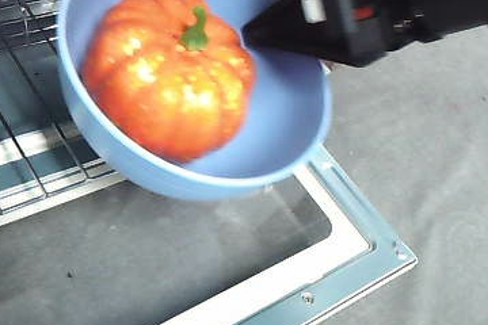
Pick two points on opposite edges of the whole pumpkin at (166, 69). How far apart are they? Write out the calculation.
Physical span ≈ 9.0 cm
Edges: (107, 12), (234, 134)
Span in pixels = √((234 - 107)² + (134 - 12)²) = 176 px
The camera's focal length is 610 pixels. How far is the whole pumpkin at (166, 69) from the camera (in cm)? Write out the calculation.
Depth = focal length · physical span / span in pixels = 610 · 9.0 / 176 = 31.2 cm
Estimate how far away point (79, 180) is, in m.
0.359
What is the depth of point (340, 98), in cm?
51.7
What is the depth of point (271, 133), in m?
0.346
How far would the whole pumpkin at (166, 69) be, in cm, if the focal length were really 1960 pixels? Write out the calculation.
Depth = focal length · physical span / span in pixels = 1960 · 9.0 / 176 = 100.2 cm
